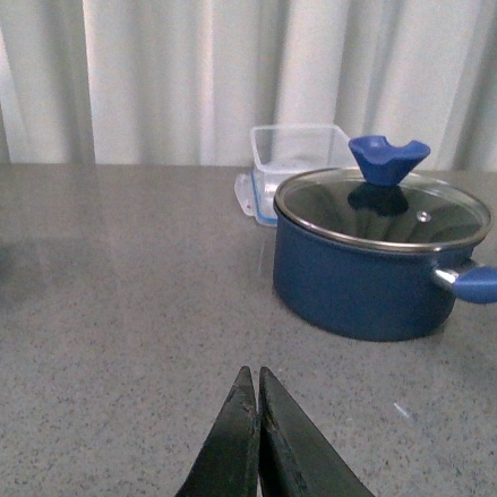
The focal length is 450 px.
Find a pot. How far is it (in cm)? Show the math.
Location: (346, 276)
Edges: (420, 144), (420, 335)
Size in pixels = 335 - 144 = 191 px
Actual size ~ 14.9 cm
Depth = focal length * actual size / size in pixels = 450 * 14.9 / 191 = 35.1 cm
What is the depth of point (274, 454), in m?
0.076
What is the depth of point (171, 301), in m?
0.408
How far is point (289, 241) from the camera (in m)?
0.363
